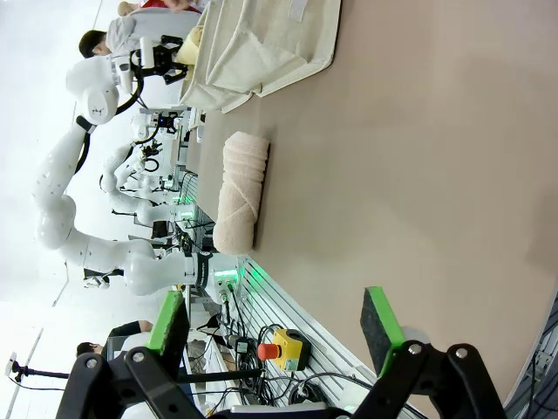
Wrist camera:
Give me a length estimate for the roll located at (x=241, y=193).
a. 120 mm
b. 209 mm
b
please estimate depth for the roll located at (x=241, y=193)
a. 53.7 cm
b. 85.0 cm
a
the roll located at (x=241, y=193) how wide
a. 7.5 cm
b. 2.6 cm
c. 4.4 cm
a
